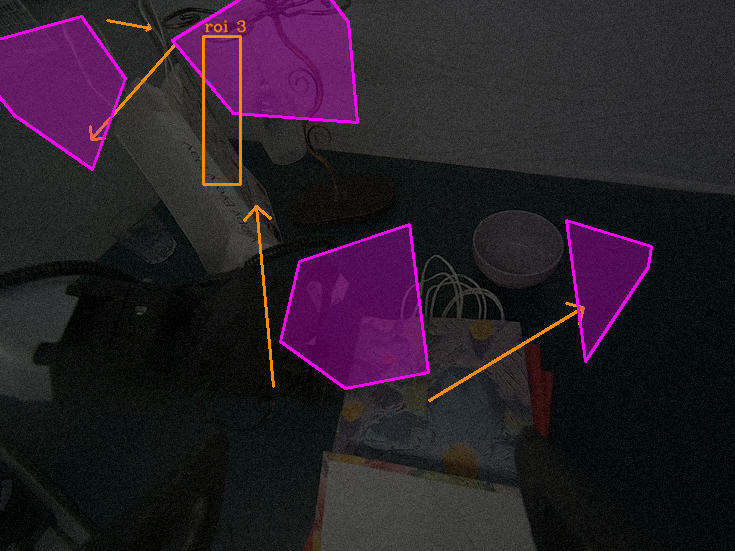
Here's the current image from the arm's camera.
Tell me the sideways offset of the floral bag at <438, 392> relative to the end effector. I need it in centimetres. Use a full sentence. Relative to the jaws, the side-to-side position of the floral bag at <438, 392> is 7.7 centimetres right.
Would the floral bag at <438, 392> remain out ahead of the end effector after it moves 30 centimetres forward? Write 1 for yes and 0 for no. 0
